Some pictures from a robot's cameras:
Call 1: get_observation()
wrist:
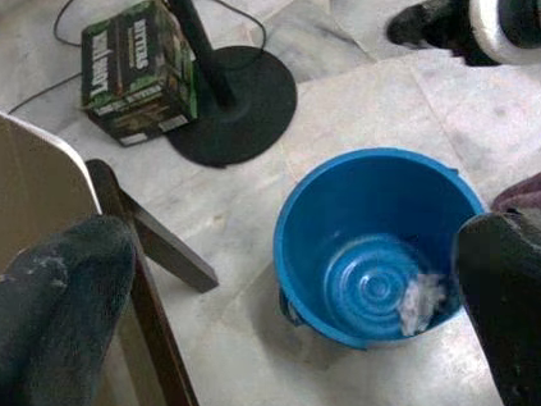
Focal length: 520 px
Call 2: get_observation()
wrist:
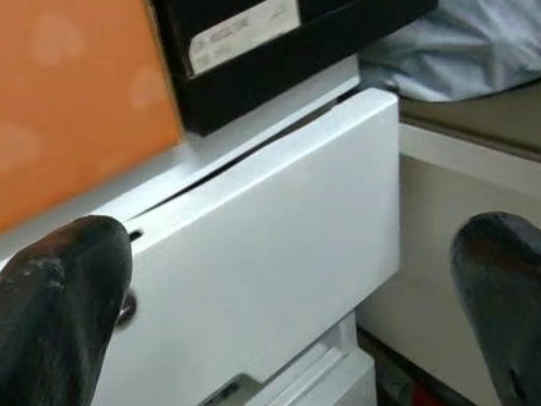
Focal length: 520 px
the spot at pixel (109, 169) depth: 9 in
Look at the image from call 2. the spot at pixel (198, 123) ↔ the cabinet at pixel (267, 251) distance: 4 in
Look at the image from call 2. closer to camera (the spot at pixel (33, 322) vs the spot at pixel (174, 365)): the spot at pixel (33, 322)
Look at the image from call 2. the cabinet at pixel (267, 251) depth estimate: 12 in
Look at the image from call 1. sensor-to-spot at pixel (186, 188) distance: 40 in
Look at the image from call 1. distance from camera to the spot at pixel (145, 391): 13 in
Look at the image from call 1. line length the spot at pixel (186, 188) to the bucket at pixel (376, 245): 15 in
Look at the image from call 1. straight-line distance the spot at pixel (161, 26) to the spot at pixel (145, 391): 32 in
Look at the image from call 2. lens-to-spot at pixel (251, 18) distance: 10 in
